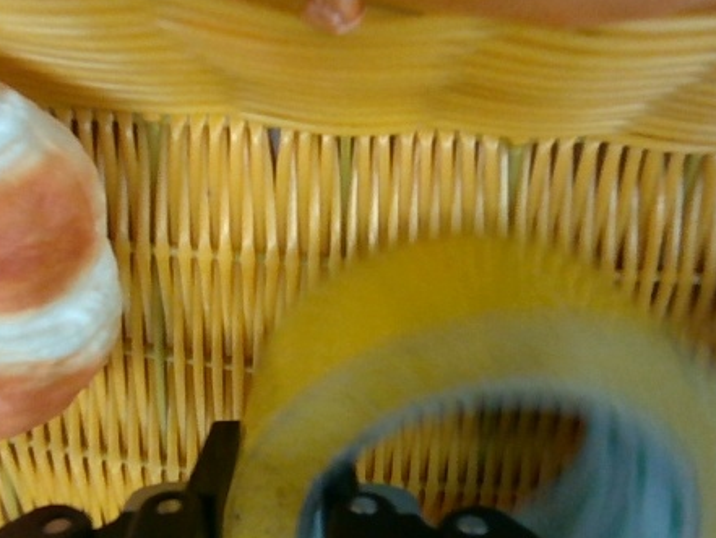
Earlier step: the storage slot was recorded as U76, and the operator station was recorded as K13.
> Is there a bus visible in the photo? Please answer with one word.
No
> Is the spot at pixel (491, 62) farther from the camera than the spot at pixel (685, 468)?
no
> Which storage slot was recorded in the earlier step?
Slot U76
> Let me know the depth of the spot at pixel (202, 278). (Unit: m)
0.161
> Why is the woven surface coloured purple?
The woven surface is not purple; it is yellow.
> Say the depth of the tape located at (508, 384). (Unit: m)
0.119
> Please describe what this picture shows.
The picture shows a roll of tape close to the camera above a woven yellow basket, with a white and orange-brown object at the left and dark gripper parts along the bottom edge.
